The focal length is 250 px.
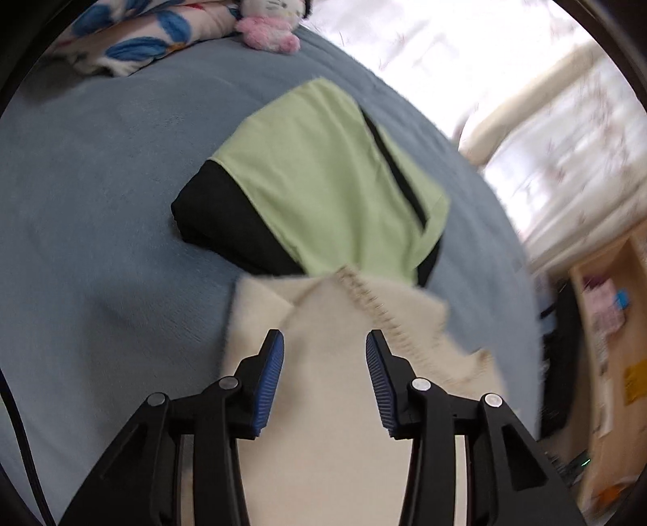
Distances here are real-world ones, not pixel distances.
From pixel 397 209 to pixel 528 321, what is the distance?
2.389 ft

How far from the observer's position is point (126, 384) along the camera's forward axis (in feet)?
0.395

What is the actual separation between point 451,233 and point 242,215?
0.416 meters

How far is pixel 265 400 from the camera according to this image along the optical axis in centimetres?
7.6

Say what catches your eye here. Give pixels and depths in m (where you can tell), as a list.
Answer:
- fluffy cream sweater [323,316]: 0.190 m
- blue bed cover [101,202]
- pink plush toy [266,28]
- flowered pillow [141,36]

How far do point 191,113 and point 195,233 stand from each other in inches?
7.26

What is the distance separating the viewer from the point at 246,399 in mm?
70

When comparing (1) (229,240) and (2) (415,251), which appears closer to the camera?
(1) (229,240)

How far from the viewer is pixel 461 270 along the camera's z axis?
1.375 feet

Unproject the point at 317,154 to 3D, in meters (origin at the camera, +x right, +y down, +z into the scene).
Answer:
(-0.004, -0.124, 0.240)

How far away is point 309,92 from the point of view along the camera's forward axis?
10.50 inches

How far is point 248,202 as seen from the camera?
0.608 feet

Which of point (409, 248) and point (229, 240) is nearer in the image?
point (229, 240)

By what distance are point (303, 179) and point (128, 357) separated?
0.210 m

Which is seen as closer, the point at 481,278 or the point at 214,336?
the point at 214,336

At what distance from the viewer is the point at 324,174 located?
9.41 inches

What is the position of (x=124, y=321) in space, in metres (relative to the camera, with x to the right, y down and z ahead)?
(-0.144, 0.035, 0.137)

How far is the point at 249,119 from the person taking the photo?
21.5cm
